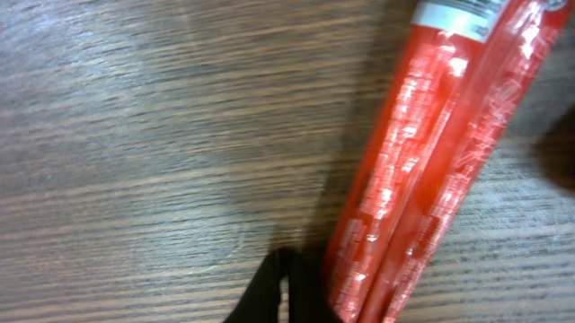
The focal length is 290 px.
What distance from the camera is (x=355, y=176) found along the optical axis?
7.9 cm

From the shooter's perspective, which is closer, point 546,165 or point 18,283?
point 546,165

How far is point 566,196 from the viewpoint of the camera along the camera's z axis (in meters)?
0.079

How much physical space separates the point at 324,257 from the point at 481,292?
0.054m

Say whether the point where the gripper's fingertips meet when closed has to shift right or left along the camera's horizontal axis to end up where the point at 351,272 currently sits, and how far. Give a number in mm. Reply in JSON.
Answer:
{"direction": "right", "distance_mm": 19}

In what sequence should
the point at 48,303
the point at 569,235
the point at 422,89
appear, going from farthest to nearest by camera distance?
the point at 48,303, the point at 569,235, the point at 422,89

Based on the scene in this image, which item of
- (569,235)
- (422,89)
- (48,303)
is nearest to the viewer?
(422,89)

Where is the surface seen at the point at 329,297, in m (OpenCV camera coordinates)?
(0.013, 0.040, 0.084)

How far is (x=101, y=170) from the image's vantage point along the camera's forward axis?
8.2 centimetres

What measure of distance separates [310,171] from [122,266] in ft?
0.233

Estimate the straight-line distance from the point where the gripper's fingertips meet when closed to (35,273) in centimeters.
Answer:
8.6

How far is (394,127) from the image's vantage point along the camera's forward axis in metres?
0.066

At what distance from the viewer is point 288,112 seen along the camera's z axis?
73mm

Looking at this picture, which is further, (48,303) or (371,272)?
(48,303)

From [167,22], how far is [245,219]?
55 mm

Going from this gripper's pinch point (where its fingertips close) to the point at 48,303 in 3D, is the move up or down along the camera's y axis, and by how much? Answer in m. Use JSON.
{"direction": "down", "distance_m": 0.018}

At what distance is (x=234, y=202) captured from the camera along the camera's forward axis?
84mm

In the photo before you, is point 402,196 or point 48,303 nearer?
point 402,196

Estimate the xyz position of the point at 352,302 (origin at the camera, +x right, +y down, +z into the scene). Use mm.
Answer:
(19, 40, 82)

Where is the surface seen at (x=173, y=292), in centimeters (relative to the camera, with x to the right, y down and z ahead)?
(-3.8, 4.6, 10.1)

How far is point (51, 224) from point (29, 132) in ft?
0.102

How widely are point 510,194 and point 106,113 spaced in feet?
0.363

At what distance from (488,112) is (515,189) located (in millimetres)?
30

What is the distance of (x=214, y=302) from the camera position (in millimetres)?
102

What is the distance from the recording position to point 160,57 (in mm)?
69

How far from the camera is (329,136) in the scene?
0.075 meters

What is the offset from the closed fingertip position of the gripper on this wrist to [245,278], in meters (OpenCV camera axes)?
(-0.013, 0.004, 0.002)
